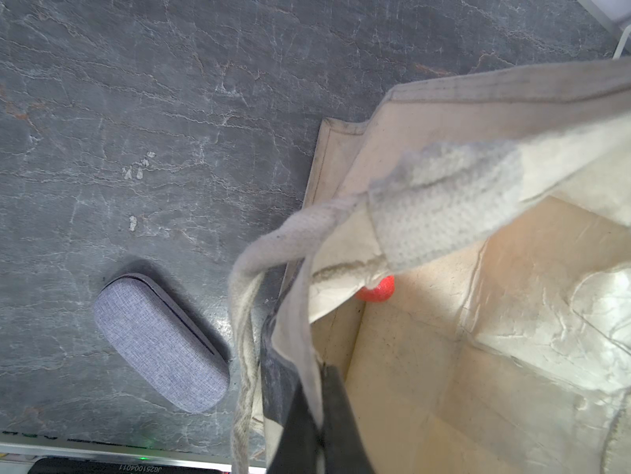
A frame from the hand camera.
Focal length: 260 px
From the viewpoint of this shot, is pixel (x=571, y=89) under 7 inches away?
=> yes
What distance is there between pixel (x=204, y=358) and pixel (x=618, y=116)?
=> Approximately 13 inches.
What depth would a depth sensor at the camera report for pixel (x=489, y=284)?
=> Close to 11 inches.
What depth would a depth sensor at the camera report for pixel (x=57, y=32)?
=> Roughly 9 inches.
